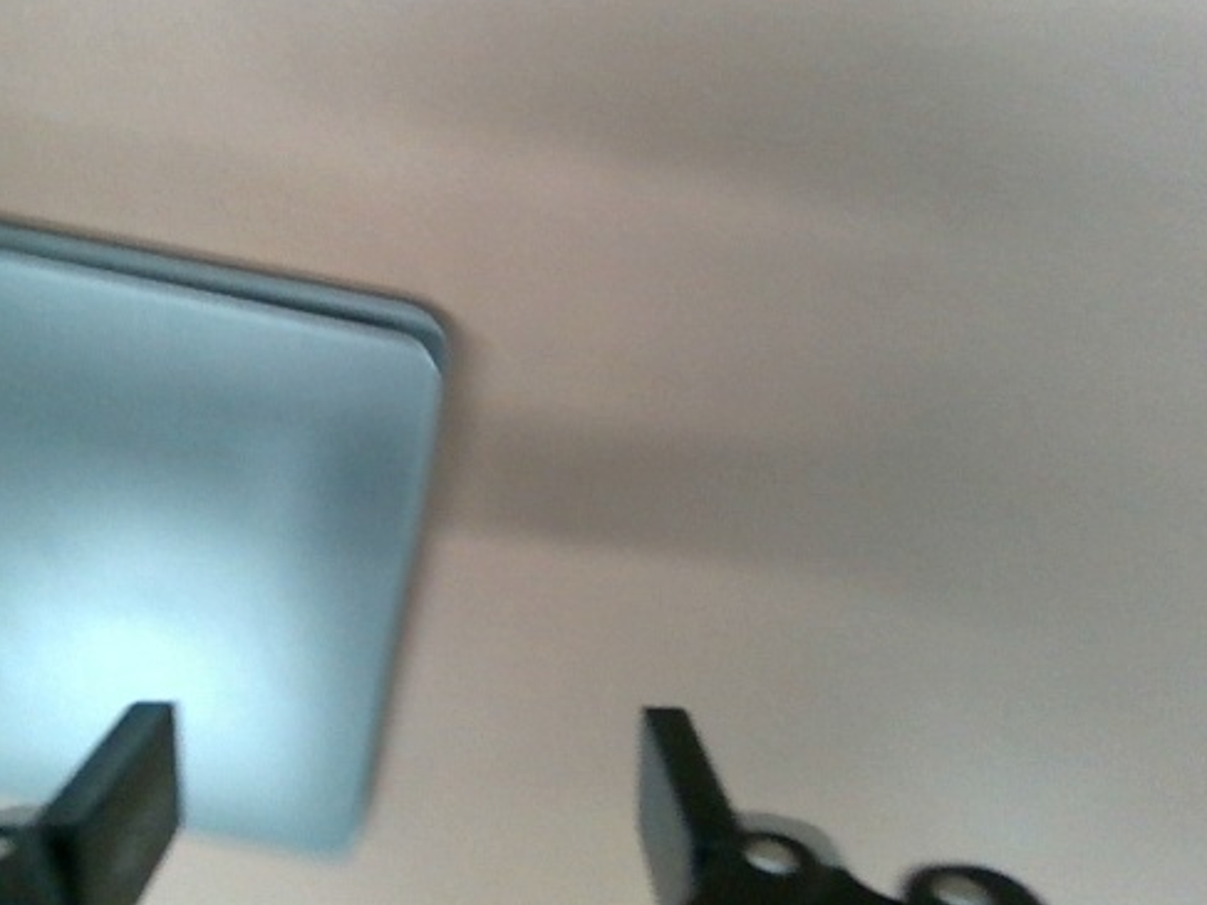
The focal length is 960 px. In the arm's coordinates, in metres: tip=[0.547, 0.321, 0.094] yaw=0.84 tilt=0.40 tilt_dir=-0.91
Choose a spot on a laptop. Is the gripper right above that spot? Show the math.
Laptop: at (18, 482)
Spot straight below the gripper: (461, 442)
Offset right in the picture: about -0.117 m
Offset up in the picture: about -0.009 m
Picture right, in the arm's axes = (cos(yaw), sin(yaw)) = (cos(0.84), sin(0.84)) = (0.667, 0.745)
Picture up, in the arm's axes = (-sin(yaw), cos(yaw)) = (-0.745, 0.667)
Move = offset right * picture right + offset up * picture up = -0.117 * (0.667, 0.745) + (-0.009) * (-0.745, 0.667) = (-0.071, -0.093) m
New position = tip + move = (0.547, 0.321) + (-0.071, -0.093) = (0.476, 0.228) m
Length of the move = sqrt((-0.071)^2 + (-0.093)^2) = 0.117 m
Lined up (within 0.02 m)? 0.117 >= 0.02, so no
